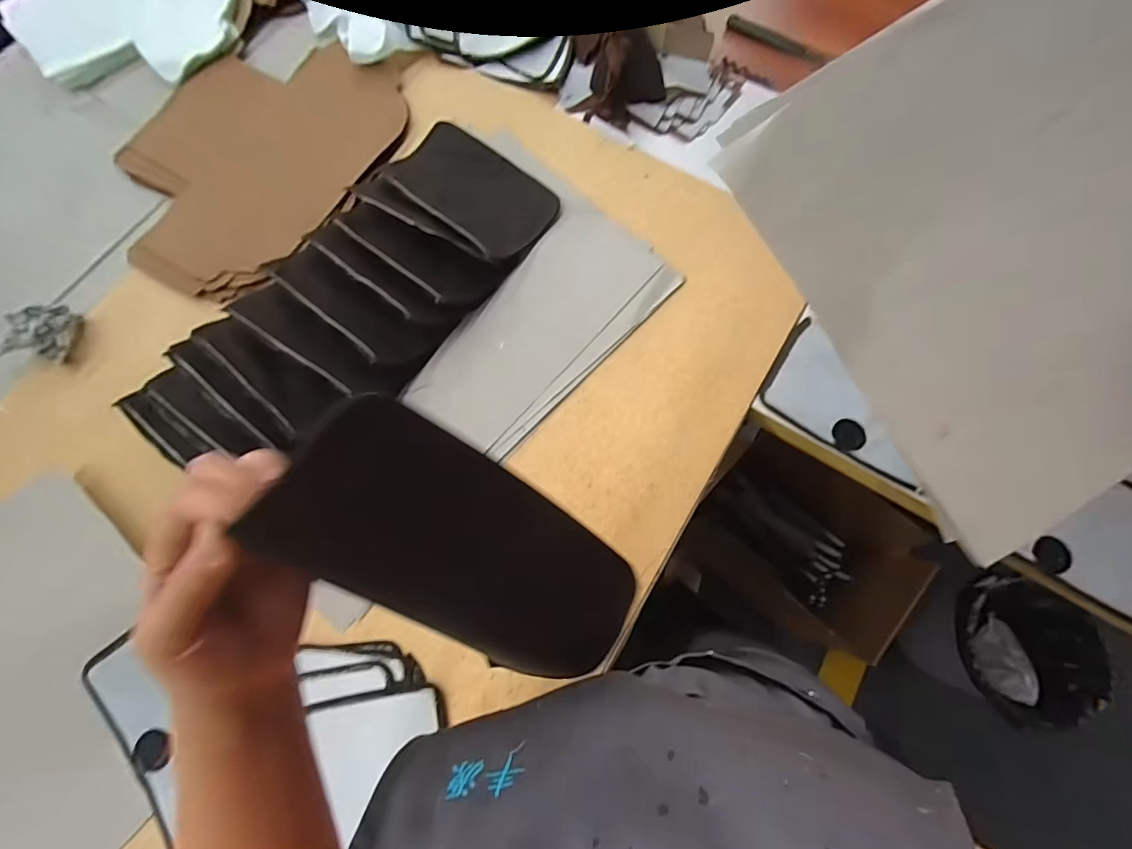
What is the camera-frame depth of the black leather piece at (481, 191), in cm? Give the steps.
Edges: (421, 142), (541, 237)
Actual size parallel to the image plane: about 20.5 cm
Apparent size = sqrt((541 - 421)^2 + (237 - 142)^2) = 153 px
Focal length: about 490 px
Distance from the camera = focal length * actual size / apparent size = 490 * 20.5 / 153 = 65.7 cm
